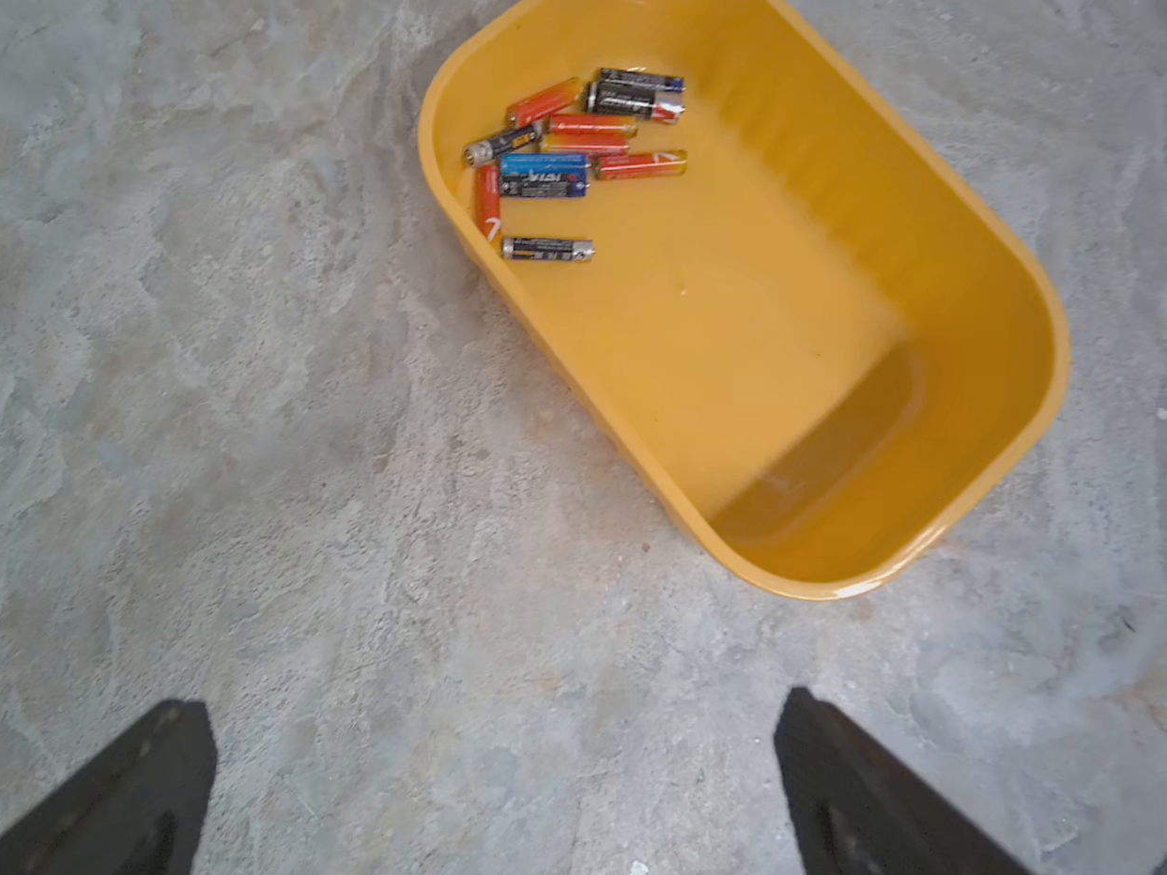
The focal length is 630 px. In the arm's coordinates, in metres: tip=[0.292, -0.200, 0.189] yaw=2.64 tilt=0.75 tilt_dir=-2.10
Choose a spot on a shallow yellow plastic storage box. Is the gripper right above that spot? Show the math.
Shallow yellow plastic storage box: pixel (807, 331)
Spot straight below the gripper: (493, 612)
Gap right in the image ≈ 0.145 m
Gap up in the image ≈ 0.112 m
Image right, in the arm's axes = (cos(yaw), sin(yaw)) = (cos(2.64), sin(2.64)) = (-0.877, 0.481)
Image up, in the arm's axes = (-sin(yaw), cos(yaw)) = (-0.481, -0.877)
Move = gap right × image right + gap up × image up = 0.145 × (-0.877, 0.481) + 0.112 × (-0.481, -0.877) = (-0.181, -0.028) m
New position = tip + move = (0.292, -0.200) + (-0.181, -0.028) = (0.111, -0.228) m
Distance to move = √((-0.181)² + (-0.028)²) = 0.183 m
Lined up (within 0.02 m)? 0.183 ≥ 0.02, so no
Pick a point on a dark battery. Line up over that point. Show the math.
Dark battery: pixel (626, 77)
Spot straight below the gripper: (493, 612)
Gap right in the image ≈ 0.066 m
Gap up in the image ≈ 0.233 m
Image right, in the arm's axes = (cos(yaw), sin(yaw)) = (cos(2.64), sin(2.64)) = (-0.877, 0.481)
Image up, in the arm's axes = (-sin(yaw), cos(yaw)) = (-0.481, -0.877)
Move = gap right × image right + gap up × image up = 0.066 × (-0.877, 0.481) + 0.233 × (-0.481, -0.877) = (-0.170, -0.173) m
New position = tip + move = (0.292, -0.200) + (-0.170, -0.173) = (0.122, -0.373) m
Distance to move = √((-0.170)² + (-0.173)²) = 0.243 m
Lined up to begin with (within 0.02 m)? 0.243 ≥ 0.02, so no
